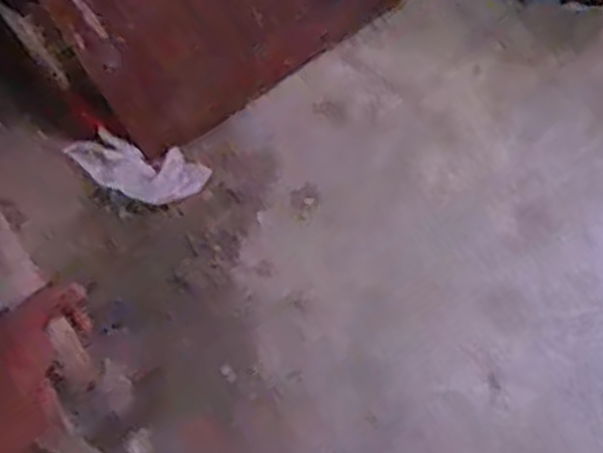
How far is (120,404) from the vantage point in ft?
5.159

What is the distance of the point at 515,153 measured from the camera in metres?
1.701

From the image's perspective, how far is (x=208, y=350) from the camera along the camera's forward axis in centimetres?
161.2

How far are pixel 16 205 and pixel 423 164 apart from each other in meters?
0.855

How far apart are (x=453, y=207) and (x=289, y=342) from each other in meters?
0.450

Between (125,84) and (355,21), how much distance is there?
564mm

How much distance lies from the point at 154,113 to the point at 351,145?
0.432m

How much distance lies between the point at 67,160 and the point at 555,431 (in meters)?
1.114

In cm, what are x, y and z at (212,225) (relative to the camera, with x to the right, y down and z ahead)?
(-18.8, -0.3, 168.8)

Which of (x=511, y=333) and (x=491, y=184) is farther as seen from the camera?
(x=491, y=184)

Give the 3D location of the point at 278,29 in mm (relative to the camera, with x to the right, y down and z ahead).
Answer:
(-52, -453, 1766)

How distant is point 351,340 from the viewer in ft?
5.207

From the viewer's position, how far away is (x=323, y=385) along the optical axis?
1554mm

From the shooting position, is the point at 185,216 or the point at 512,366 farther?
the point at 185,216

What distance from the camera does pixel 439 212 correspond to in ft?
5.422

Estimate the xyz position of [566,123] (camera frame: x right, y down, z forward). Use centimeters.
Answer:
(61.3, -23.7, 172.0)

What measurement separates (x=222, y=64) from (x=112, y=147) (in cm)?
29.5

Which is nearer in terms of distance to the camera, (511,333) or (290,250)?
(511,333)

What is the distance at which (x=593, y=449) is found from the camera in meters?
1.347

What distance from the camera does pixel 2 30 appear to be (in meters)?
1.590

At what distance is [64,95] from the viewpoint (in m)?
1.655
